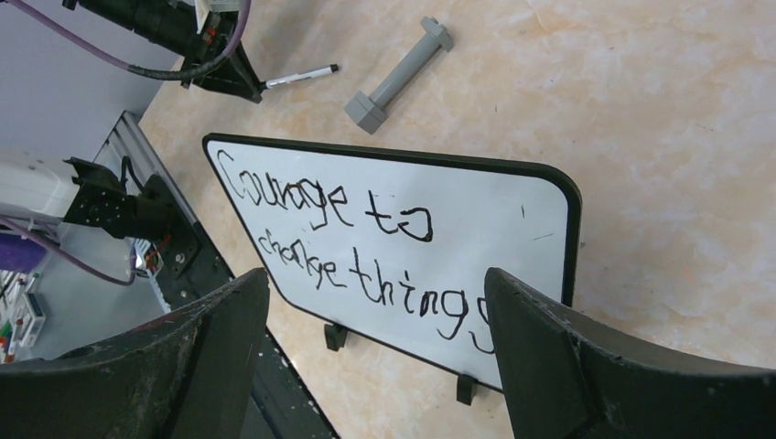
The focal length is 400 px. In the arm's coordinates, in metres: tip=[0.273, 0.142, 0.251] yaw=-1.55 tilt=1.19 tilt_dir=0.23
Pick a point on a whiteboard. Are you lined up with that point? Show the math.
Whiteboard: at (381, 226)
Spot straight below the gripper: (507, 307)
Error right in the image ≈ -0.053 m
Error up in the image ≈ 0.049 m
Image right, in the arm's axes = (cos(yaw), sin(yaw)) = (cos(-1.55), sin(-1.55)) = (0.021, -1.000)
Image up, in the arm's axes = (-sin(yaw), cos(yaw)) = (1.000, 0.021)
Move = error right * image right + error up * image up = -0.053 * (0.021, -1.000) + 0.049 * (1.000, 0.021) = (0.048, 0.054) m
New position = tip + move = (0.273, 0.142) + (0.048, 0.054) = (0.321, 0.196) m
Distance to move = sqrt(0.048^2 + 0.054^2) = 0.072 m
Lined up (within 0.02 m)? 0.072 >= 0.02, so no
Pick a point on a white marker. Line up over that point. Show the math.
White marker: at (318, 72)
Spot straight below the gripper: (507, 307)
Error right in the image ≈ -0.216 m
Error up in the image ≈ 0.308 m
Image right, in the arm's axes = (cos(yaw), sin(yaw)) = (cos(-1.55), sin(-1.55)) = (0.021, -1.000)
Image up, in the arm's axes = (-sin(yaw), cos(yaw)) = (1.000, 0.021)
Move = error right * image right + error up * image up = -0.216 * (0.021, -1.000) + 0.308 * (1.000, 0.021) = (0.303, 0.222) m
New position = tip + move = (0.273, 0.142) + (0.303, 0.222) = (0.576, 0.364) m
Distance to move = sqrt(0.303^2 + 0.222^2) = 0.376 m
Lined up before the move (within 0.02 m)? 0.376 >= 0.02, so no
